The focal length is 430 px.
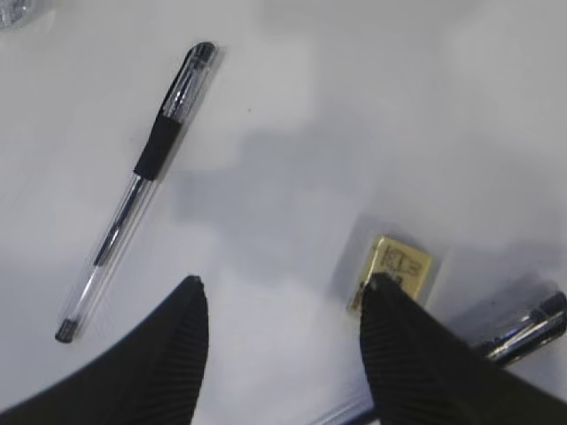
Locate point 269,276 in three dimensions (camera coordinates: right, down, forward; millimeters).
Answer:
(-7, 35, 187)

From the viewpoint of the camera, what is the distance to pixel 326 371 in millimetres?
175

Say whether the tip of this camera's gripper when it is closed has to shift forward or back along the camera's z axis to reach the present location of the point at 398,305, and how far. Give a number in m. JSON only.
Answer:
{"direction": "back", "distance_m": 0.024}

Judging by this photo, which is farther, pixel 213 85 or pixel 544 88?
pixel 213 85

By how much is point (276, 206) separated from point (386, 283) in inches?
3.48

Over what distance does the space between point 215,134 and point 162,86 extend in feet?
0.128

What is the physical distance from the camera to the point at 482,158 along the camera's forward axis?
0.554 ft

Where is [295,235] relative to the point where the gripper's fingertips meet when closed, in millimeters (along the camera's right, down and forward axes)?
(6, -8, 65)

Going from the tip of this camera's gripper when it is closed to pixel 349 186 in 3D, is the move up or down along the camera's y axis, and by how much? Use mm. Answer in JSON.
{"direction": "up", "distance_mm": 29}

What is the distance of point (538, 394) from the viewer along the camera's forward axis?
0.218ft

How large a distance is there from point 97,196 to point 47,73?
77 mm

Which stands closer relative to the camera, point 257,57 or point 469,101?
point 469,101

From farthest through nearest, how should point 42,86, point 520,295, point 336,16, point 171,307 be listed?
point 42,86 → point 336,16 → point 520,295 → point 171,307

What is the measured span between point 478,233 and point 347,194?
5.2 cm

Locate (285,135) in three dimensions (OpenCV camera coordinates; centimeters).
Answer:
(0.0, -2.7, 19.3)

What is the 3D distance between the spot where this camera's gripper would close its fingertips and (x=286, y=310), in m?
0.066

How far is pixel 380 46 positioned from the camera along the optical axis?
18.6 cm

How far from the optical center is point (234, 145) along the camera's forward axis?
20.0 centimetres

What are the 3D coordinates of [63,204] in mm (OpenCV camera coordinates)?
(-112, 5, 222)

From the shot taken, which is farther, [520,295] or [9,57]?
[9,57]

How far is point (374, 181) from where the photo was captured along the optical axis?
0.589ft

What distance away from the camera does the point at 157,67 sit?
0.711 ft

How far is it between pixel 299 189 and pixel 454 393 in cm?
12.8

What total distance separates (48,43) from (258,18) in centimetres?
12.1

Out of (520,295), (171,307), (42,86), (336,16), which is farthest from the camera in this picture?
(42,86)

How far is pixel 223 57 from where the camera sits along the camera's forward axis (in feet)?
0.679

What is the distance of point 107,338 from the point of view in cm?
20.5
